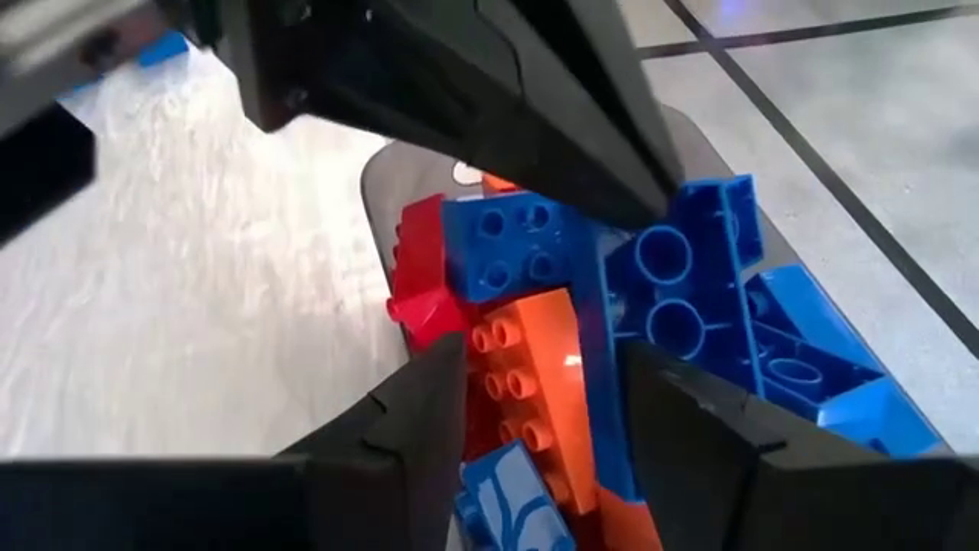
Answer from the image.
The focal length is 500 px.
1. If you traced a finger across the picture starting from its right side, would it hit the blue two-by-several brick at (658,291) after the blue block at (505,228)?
no
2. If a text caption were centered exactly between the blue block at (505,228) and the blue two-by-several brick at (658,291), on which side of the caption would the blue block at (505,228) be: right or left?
left
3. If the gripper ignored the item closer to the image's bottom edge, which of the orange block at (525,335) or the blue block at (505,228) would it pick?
the blue block
